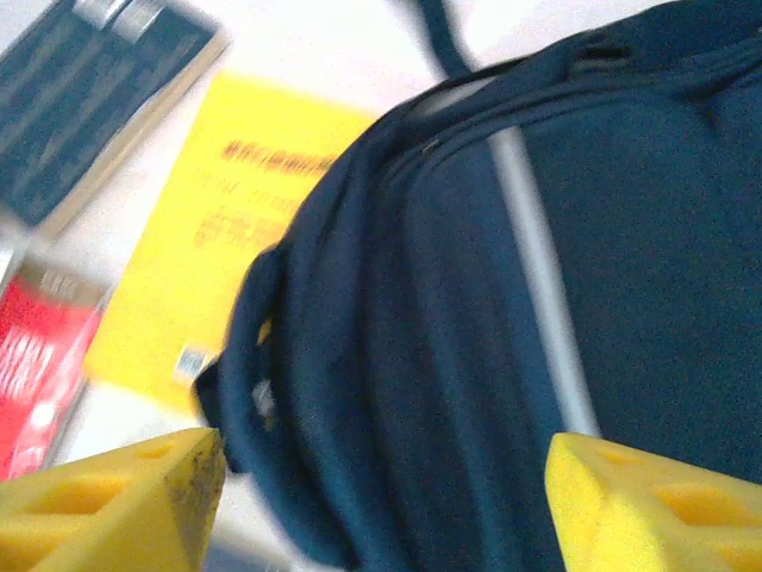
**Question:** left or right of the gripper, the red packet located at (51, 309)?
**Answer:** The red packet located at (51, 309)? left.

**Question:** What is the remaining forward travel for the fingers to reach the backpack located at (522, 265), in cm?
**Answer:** Around 10.8 centimeters forward.

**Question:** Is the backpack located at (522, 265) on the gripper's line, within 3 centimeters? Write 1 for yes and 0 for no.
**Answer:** 0

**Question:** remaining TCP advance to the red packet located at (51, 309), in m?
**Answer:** Roughly 0.182 meters ahead of the tips.

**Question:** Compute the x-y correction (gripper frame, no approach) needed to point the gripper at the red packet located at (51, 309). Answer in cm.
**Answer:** The gripper should go 20.9 centimeters left and 7.1 centimeters down.

